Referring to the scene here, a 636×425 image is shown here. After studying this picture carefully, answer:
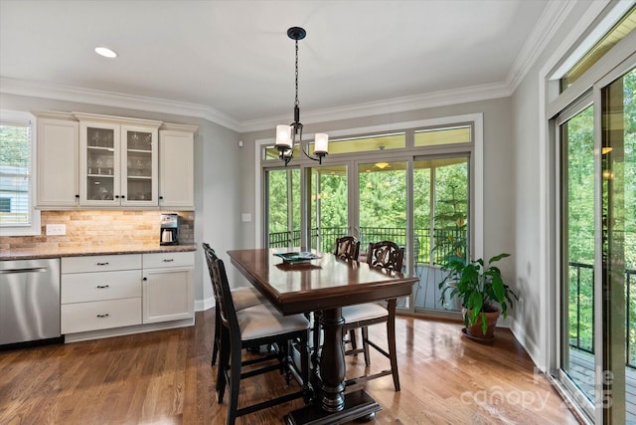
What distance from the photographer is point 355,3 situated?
2012mm

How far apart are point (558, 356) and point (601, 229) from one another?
119cm

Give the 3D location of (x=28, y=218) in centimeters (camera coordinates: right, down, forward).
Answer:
(-315, 6, 324)

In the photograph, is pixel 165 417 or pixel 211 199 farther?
pixel 211 199

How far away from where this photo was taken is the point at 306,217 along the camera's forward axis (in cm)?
436

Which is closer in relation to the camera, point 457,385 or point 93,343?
point 457,385

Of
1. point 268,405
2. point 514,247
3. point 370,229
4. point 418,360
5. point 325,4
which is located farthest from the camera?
point 370,229

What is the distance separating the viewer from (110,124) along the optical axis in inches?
132

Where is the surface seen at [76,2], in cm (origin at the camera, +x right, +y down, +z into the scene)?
(-163, -141, 200)

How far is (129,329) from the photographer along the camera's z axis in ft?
10.6

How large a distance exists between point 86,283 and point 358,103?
3680 mm

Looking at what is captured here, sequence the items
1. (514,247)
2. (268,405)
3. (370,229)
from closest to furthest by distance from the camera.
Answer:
(268,405) < (514,247) < (370,229)

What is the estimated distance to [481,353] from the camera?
271 centimetres

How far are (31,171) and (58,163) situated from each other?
0.34 metres

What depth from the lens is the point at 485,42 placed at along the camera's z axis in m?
2.49

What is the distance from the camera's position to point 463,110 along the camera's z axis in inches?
137

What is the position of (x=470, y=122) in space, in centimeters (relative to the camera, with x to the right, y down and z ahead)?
(178, -104, 347)

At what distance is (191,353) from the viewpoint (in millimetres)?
2748

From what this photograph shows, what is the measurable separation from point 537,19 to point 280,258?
2.64 metres

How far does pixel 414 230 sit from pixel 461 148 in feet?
3.66

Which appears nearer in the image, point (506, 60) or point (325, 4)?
point (325, 4)

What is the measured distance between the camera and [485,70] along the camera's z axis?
9.78 ft

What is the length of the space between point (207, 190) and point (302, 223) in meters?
1.40
